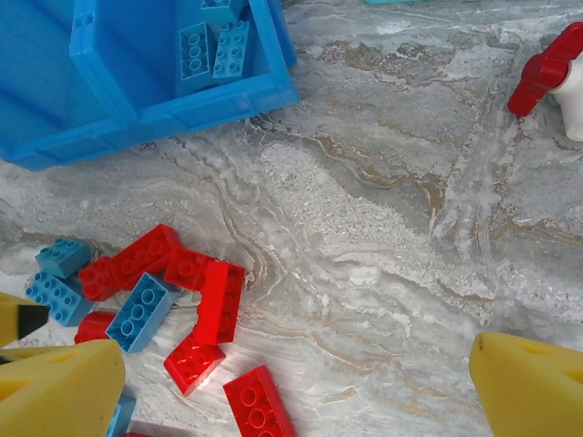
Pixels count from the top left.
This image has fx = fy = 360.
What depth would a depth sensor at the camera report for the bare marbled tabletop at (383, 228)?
About 11.4 inches.

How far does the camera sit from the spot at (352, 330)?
About 10.9 inches.

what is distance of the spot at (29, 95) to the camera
About 15.3 inches.

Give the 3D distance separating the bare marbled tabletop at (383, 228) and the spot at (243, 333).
About 5.7 inches.

